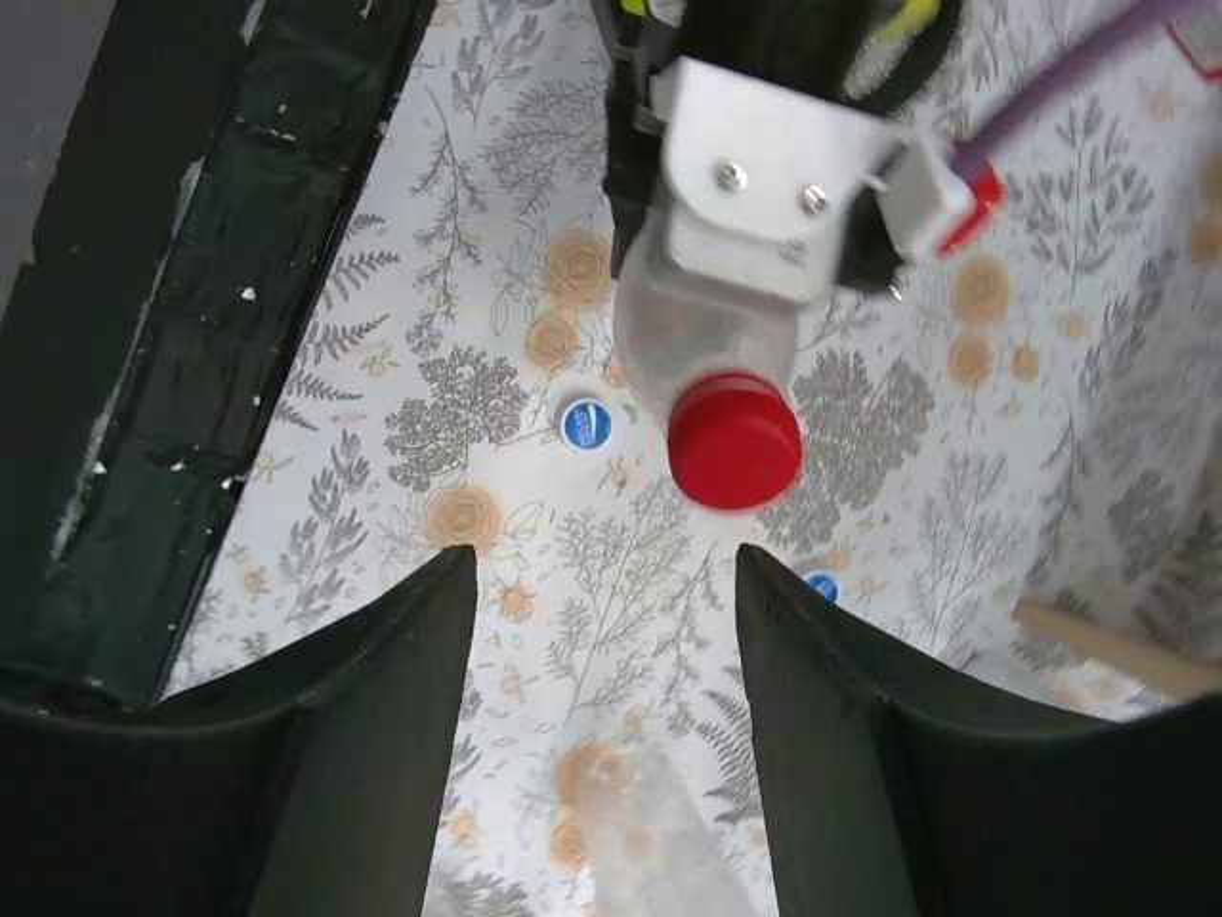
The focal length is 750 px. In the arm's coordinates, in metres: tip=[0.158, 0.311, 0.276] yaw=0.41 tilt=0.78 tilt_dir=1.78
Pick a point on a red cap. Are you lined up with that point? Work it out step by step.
Red cap: at (736, 438)
Going straight down, the gripper lands at: (518, 447)
Offset right in the image ≈ 0.035 m
Offset up in the image ≈ 0.023 m
Image right, in the arm's axes = (cos(yaw), sin(yaw)) = (cos(0.41), sin(0.41)) = (0.917, 0.399)
Image up, in the arm's axes = (-sin(yaw), cos(yaw)) = (-0.399, 0.917)
Move = offset right × image right + offset up × image up = 0.035 × (0.917, 0.399) + 0.023 × (-0.399, 0.917) = (0.023, 0.035) m
New position = tip + move = (0.158, 0.311) + (0.023, 0.035) = (0.181, 0.346) m
Distance to move = √(0.023² + 0.035²) = 0.042 m
Lined up (within 0.02 m)? 0.042 ≥ 0.02, so no
